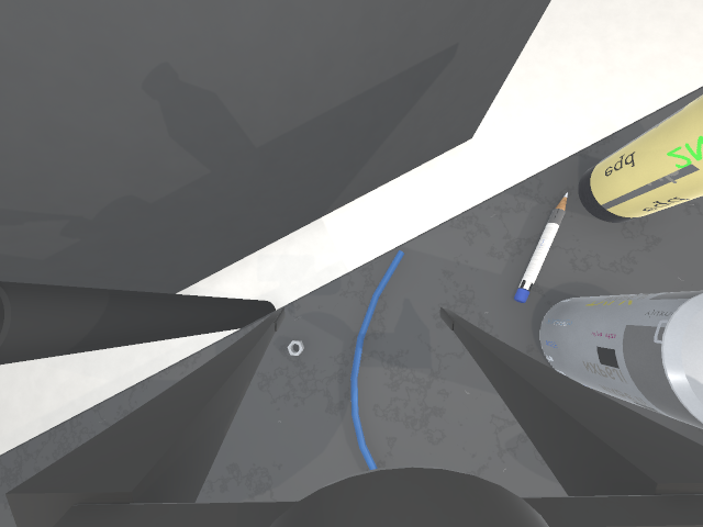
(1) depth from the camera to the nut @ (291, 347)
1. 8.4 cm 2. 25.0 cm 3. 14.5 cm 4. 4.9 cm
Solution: 2.
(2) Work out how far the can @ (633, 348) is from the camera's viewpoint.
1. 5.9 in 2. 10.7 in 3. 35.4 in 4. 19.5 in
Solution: 1.
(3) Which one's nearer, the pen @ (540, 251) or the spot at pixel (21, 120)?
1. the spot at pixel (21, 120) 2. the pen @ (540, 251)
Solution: 2.
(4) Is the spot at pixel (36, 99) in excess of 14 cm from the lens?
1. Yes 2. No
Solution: 1.
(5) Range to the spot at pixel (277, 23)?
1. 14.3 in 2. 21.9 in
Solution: 1.
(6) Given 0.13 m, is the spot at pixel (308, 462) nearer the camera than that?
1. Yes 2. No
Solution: 2.
